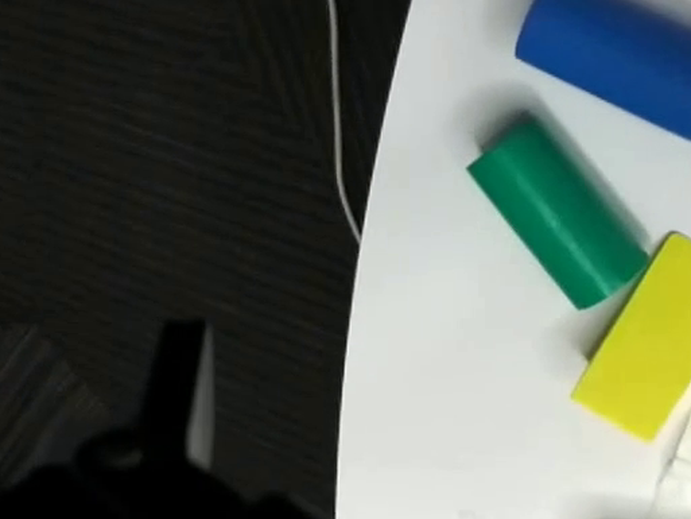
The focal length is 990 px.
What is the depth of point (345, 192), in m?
1.213
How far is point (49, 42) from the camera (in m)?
1.350
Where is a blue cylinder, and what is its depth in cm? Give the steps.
Position in the image: (600, 42)
Opposite edges: (607, 101), (648, 9)
Size in the image = √((648 - 607)² + (101 - 9)²) = 101 px
True size ≈ 2.9 cm
Distance = focal length × true size / size in the image = 990 × 2.9 / 101 = 28.4 cm
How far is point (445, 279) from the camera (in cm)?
37.3
